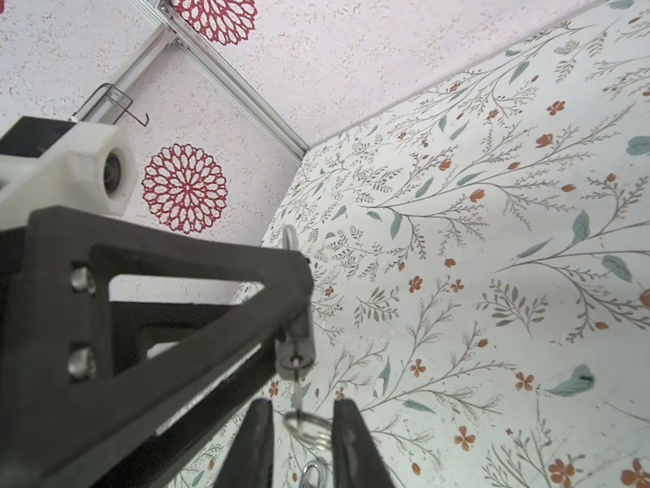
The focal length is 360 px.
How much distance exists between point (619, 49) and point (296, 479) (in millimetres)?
482

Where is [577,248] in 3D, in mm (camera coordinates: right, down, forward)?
(184, 2, 277)

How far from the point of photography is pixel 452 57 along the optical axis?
551 millimetres

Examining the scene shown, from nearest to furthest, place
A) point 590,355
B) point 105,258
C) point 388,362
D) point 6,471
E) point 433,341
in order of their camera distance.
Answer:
point 6,471, point 105,258, point 590,355, point 433,341, point 388,362

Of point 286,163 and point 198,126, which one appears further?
point 286,163

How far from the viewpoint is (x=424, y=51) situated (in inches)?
22.13

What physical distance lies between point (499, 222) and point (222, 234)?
55.2 cm

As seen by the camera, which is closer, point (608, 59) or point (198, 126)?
point (608, 59)

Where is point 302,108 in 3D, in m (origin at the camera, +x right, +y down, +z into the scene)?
(-0.052, -0.278, 0.763)

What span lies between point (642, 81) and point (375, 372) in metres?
0.33

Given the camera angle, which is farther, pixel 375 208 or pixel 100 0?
pixel 100 0

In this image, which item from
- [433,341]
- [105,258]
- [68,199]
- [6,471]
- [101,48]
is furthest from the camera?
[101,48]

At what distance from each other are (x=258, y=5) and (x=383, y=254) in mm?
479

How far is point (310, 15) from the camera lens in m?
0.58

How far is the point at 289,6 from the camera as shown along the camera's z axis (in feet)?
1.90

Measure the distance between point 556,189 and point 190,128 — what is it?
643 millimetres

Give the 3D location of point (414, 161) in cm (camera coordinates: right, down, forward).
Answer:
(11.8, -10.5, 48.2)

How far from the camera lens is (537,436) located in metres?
0.24

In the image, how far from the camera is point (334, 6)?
1.818 ft

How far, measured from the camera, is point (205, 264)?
10.7cm

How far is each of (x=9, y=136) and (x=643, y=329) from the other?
0.34m

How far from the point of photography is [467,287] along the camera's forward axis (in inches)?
12.79

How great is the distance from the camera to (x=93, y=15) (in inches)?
23.59
